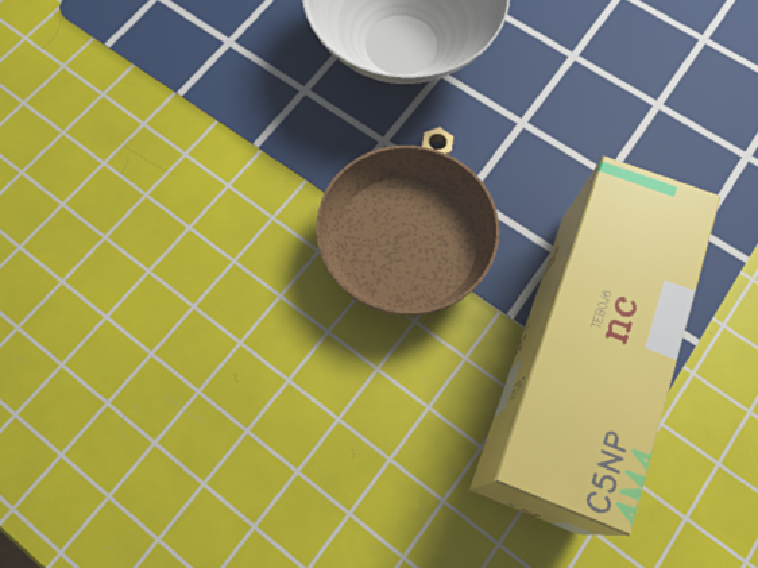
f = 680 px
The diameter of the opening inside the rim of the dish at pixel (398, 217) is 8.9 centimeters.
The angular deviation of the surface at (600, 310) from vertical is 90°.
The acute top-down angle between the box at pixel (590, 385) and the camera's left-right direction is 68°.
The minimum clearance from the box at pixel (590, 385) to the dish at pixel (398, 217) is 2.8 centimeters.
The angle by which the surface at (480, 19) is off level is 53°.
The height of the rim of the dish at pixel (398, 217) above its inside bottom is 1.9 centimeters.
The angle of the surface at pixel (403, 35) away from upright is 90°.
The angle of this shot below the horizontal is 70°.
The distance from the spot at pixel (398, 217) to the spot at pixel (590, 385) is 13.9 centimeters.
